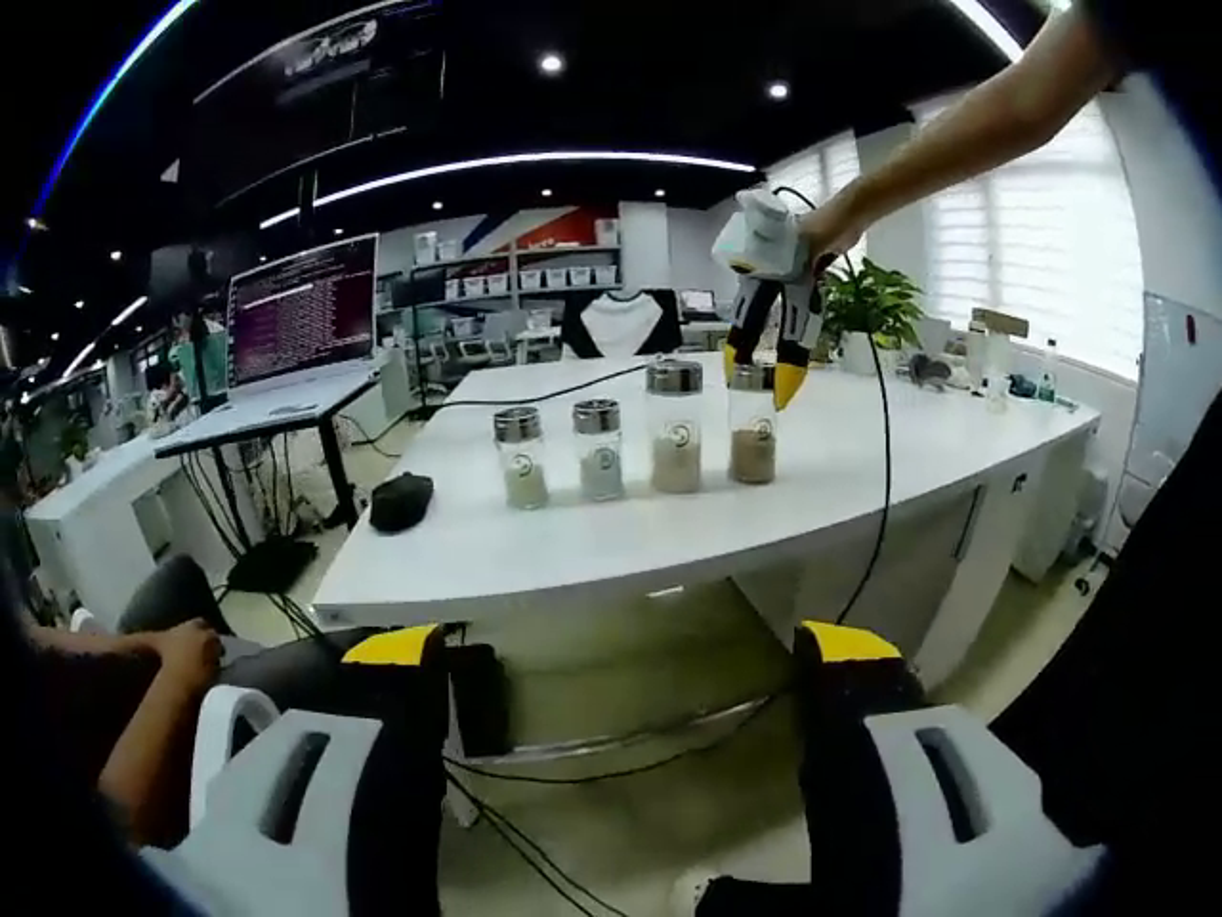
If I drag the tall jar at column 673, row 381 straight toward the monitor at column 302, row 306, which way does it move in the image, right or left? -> left
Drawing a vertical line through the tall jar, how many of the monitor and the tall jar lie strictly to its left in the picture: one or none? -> one
